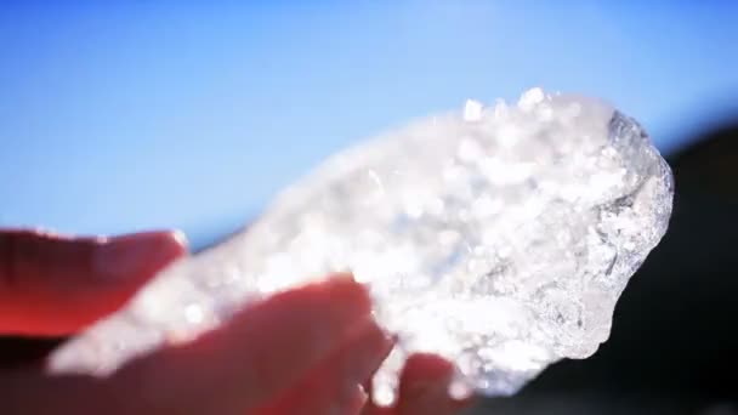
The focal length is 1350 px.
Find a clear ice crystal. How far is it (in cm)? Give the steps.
Pixel: (438, 244)
Opposite edges: (50, 361), (671, 191)
Span in the image = √((671 − 50)² + (361 − 191)²) = 644 px
Actual span ≈ 12.0 cm
Depth = focal length × actual span / span in the image = 1350 × 12.0 / 644 = 25.2 cm
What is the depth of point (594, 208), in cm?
25.8
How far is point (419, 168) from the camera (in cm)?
24.4
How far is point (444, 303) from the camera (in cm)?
26.8
